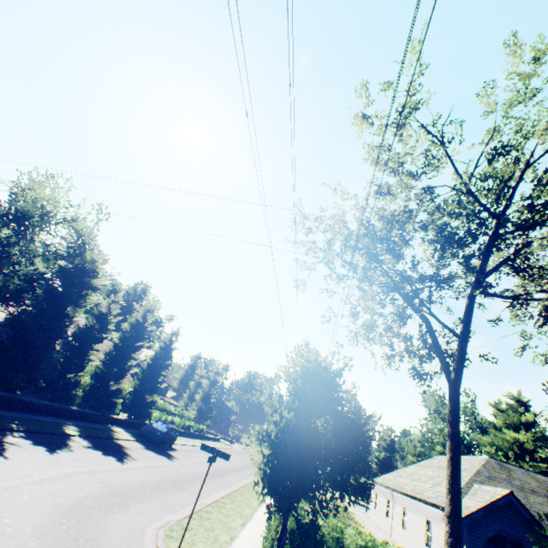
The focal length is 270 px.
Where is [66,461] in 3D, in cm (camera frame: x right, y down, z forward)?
(-836, 757, 1103)

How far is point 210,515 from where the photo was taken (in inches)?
438

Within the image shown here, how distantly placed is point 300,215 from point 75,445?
19667mm

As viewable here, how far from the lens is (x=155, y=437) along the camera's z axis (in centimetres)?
2241

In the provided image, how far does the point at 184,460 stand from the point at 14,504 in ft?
55.8

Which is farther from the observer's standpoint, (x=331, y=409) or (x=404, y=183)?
(x=404, y=183)

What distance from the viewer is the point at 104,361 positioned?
23703mm

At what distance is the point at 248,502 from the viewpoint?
15664 mm

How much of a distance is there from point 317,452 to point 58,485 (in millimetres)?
8343

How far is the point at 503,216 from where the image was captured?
44.0 feet

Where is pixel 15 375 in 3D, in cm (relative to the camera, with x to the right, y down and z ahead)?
(-1443, 567, 1532)

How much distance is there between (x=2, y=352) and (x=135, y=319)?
1085 cm

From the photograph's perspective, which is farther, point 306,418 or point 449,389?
point 449,389

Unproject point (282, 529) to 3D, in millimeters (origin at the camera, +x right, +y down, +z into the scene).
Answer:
(225, 6406, 6867)

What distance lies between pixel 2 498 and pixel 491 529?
2197 cm

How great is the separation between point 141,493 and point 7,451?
499cm

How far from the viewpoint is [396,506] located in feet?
78.5

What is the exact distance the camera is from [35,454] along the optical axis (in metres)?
10.6

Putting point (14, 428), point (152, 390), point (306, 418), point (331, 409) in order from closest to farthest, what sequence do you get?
point (306, 418) → point (331, 409) → point (14, 428) → point (152, 390)

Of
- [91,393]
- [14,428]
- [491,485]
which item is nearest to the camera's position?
[14,428]

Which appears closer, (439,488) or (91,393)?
(439,488)

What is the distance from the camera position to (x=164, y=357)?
3048cm

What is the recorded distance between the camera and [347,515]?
2577 cm
